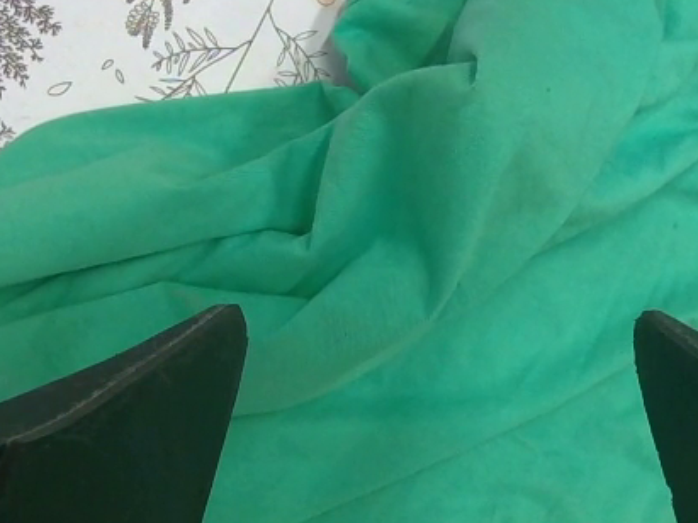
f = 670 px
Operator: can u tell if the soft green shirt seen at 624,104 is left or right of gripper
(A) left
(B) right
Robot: (B)
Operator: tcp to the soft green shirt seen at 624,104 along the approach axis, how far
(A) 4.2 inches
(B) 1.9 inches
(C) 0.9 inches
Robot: (A)
